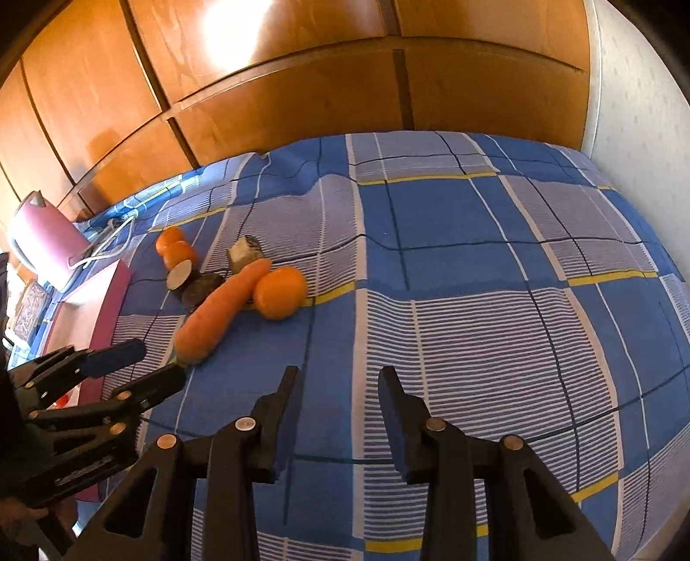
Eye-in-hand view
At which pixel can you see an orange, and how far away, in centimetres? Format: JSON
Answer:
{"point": [280, 292], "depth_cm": 18}
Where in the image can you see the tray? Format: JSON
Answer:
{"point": [113, 312]}
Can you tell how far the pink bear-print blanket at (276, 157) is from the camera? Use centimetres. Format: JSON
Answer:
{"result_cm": null}
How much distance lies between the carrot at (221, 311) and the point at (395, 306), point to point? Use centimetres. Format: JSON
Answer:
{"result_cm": 12}
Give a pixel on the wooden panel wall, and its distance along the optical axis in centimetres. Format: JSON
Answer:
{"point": [301, 85], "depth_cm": 33}
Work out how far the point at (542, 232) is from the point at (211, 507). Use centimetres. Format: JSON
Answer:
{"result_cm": 29}
